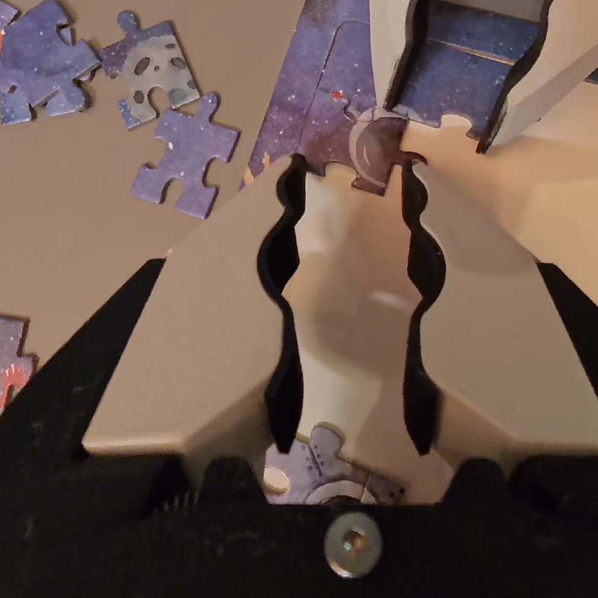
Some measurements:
Looking at the point at <246, 205> and the point at <228, 414>, the one further back is the point at <246, 205>.
Straight-line distance, the point at <23, 580> to the point at <228, 414>: 1 inch.
Comparing the point at <53, 339> and the point at <580, 17>, the more distant object is the point at <53, 339>.
